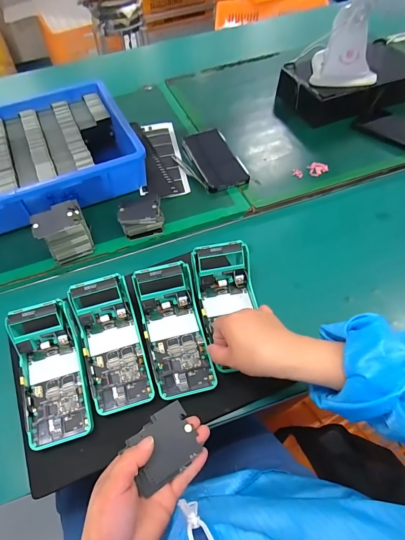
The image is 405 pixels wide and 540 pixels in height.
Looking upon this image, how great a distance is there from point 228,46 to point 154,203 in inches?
89.61

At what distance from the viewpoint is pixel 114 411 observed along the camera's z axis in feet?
1.121

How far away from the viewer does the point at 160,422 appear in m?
0.301

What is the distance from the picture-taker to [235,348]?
0.321 m

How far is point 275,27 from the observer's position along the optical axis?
2076 mm

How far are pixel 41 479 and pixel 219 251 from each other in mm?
349

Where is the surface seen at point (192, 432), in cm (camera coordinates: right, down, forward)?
(-1.1, 17.0, 30.3)

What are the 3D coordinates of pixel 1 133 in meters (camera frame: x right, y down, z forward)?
(-0.389, -0.258, 0.599)

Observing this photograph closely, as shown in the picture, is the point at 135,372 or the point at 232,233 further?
the point at 232,233

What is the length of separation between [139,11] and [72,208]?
1.734 m

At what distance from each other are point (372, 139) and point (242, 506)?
2.345 ft

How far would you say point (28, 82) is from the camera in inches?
78.66

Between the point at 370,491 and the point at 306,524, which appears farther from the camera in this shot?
the point at 370,491

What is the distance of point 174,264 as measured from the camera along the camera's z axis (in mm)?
413

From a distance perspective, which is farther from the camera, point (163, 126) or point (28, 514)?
point (28, 514)

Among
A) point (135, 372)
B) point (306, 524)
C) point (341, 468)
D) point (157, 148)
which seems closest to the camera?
point (306, 524)

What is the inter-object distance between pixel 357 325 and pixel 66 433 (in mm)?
335

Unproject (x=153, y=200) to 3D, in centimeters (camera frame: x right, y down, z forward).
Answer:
(-8.4, -11.1, 52.5)

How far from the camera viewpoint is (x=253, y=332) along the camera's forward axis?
32.5 centimetres

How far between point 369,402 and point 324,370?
0.140 ft

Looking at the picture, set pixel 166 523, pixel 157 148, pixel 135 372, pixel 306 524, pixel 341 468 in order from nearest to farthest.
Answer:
pixel 306 524
pixel 166 523
pixel 135 372
pixel 341 468
pixel 157 148

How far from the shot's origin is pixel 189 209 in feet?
1.850

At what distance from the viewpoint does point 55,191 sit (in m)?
0.508
